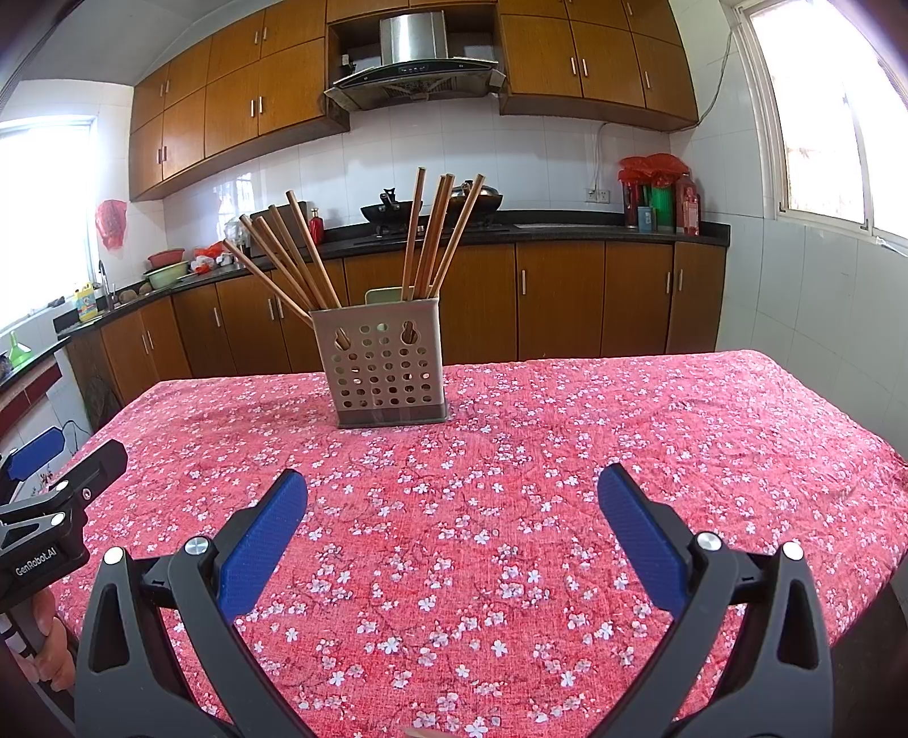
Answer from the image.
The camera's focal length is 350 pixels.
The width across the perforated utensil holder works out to 4.9 inches.
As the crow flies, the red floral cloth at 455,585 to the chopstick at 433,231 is 10.8 inches.
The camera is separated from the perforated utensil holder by 14.4 inches.
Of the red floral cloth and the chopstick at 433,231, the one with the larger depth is the chopstick.
